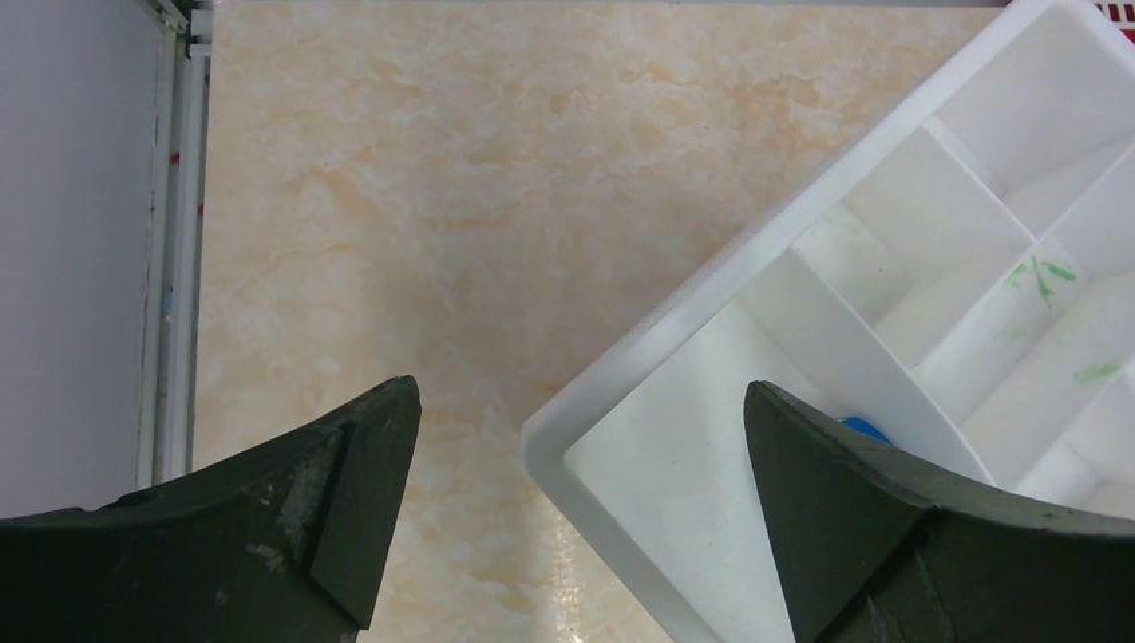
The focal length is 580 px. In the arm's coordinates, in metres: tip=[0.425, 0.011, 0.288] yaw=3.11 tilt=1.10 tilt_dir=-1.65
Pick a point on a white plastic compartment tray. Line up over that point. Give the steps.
White plastic compartment tray: at (924, 300)
Spot straight below the gripper: (576, 397)
Error right in the image ≈ 0.130 m
Error up in the image ≈ 0.040 m
Image right, in the arm's axes = (cos(yaw), sin(yaw)) = (cos(3.11), sin(3.11)) = (-1.000, 0.032)
Image up, in the arm's axes = (-sin(yaw), cos(yaw)) = (-0.032, -1.000)
Move = error right × image right + error up × image up = 0.130 × (-1.000, 0.032) + 0.040 × (-0.032, -1.000) = (-0.131, -0.036) m
Goal = tip + move = (0.425, 0.011) + (-0.131, -0.036) = (0.294, -0.025) m
Distance to move = √((-0.131)² + (-0.036)²) = 0.136 m
Lined up before moving (within 0.02 m)? 0.136 ≥ 0.02, so no
